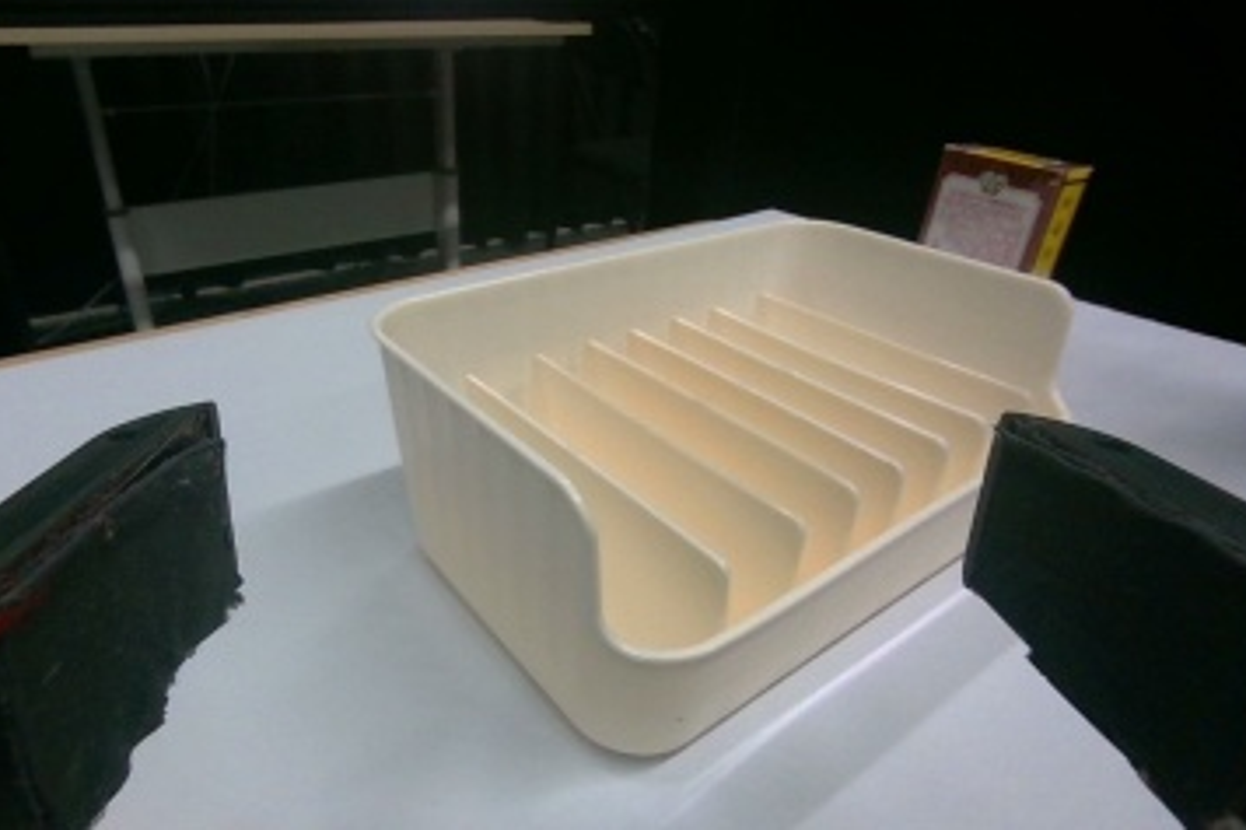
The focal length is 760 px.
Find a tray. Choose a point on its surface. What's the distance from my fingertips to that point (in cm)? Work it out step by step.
Where the fingertips would meet: at (593, 460), depth: about 11.4 cm
Tray: at (701, 404), depth: about 26.0 cm
Forward = object depth - fingertip depth = 26.0 - 11.4 = 14.6 cm
Right of the fingertips: about 4.9 cm
Down from the fingertips: about -1.0 cm
Distance = sqrt(forward^2 + right^2 + down^2) = sqrt(14.6^2 + 4.9^2 + (-1.0)^2) = 15.4 cm
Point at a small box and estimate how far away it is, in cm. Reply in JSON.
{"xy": [1006, 197], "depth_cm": 35.3}
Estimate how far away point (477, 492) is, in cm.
21.4
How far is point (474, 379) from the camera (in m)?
0.273
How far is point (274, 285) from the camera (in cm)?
213.7
